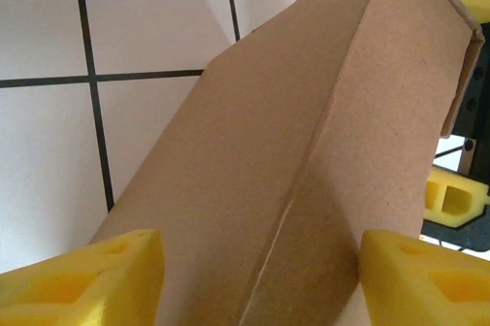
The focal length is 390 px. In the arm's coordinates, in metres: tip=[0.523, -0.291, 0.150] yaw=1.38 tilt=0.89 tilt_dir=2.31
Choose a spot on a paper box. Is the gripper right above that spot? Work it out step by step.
Paper box: at (314, 153)
Spot straight below the gripper: (260, 246)
Offset right in the image ≈ 0.005 m
Offset up in the image ≈ 0.021 m
Image right, in the arm's axes = (cos(yaw), sin(yaw)) = (cos(1.38), sin(1.38)) = (0.190, 0.982)
Image up, in the arm's axes = (-sin(yaw), cos(yaw)) = (-0.982, 0.190)
Move = offset right · image right + offset up · image up = 0.005 · (0.190, 0.982) + 0.021 · (-0.982, 0.190) = (-0.020, 0.009) m
Target = tip + move = (0.523, -0.291) + (-0.020, 0.009) = (0.503, -0.282) m
Length of the move = √((-0.020)² + 0.009²) = 0.022 m
Lined up (within 0.02 m)? 0.022 ≥ 0.02, so no
